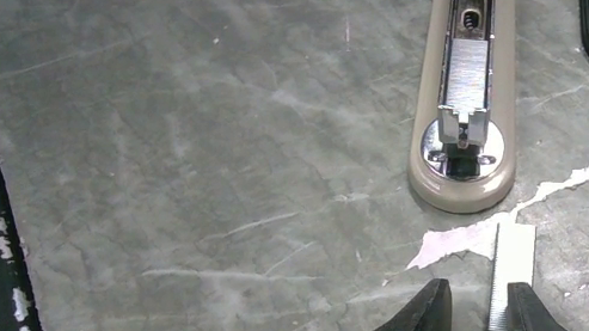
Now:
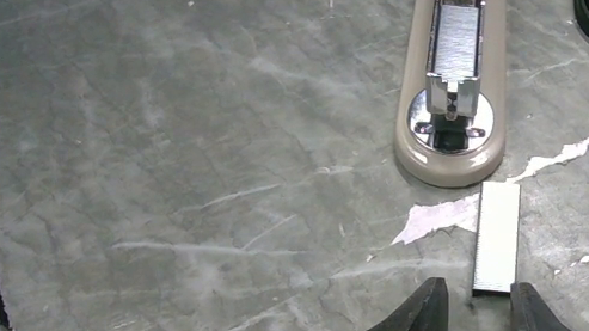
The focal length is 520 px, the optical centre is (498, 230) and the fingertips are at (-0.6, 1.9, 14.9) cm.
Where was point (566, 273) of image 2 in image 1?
[576, 295]
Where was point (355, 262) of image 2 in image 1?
[371, 286]
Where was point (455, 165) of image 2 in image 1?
[467, 191]
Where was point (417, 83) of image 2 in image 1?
[430, 113]
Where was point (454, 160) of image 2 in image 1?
[466, 187]
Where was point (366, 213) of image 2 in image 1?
[381, 239]
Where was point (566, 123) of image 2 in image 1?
[575, 149]
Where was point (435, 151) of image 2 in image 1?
[448, 178]
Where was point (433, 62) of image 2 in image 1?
[444, 94]
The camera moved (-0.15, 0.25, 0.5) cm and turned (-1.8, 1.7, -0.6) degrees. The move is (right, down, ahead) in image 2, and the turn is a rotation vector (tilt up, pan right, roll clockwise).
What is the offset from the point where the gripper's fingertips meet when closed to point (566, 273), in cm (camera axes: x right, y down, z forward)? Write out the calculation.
Match in image 1: (576, 295)
Lens distortion: small
Corrected for the turn = (576, 295) rotated by (1.8, -1.7, 0.6) degrees = (559, 279)
Disparity in x = 559 - 566 = -7 px, too small to triangulate
Depth by eye ≈ 16.1 cm
Right of the camera = (x - centre x) * depth / focal length = (566 - 498) * 16.1 / 520 = 2.1 cm
Down from the camera = (y - centre y) * depth / focal length = (273 - 230) * 16.1 / 520 = 1.3 cm
From the fingertips = (right, down, depth) - fingertips = (2.1, 1.3, 16.1) - (-0.6, 1.9, 14.9) = (2.7, -0.6, 1.2) cm
Between the fingers? maybe
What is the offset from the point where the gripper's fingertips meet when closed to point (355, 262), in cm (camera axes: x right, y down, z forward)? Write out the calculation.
Match in image 1: (371, 286)
Lens distortion: small
Corrected for the turn = (371, 286) rotated by (1.8, -1.7, 0.6) degrees = (354, 268)
Disparity in y = 268 - 262 = 6 px, too small to triangulate
Depth by eye ≈ 15.7 cm
Right of the camera = (x - centre x) * depth / focal length = (355 - 498) * 15.7 / 520 = -4.3 cm
Down from the camera = (y - centre y) * depth / focal length = (262 - 230) * 15.7 / 520 = 1.0 cm
From the fingertips = (right, down, depth) - fingertips = (-4.3, 1.0, 15.7) - (-0.6, 1.9, 14.9) = (-3.7, -0.9, 0.8) cm
Between the fingers? maybe
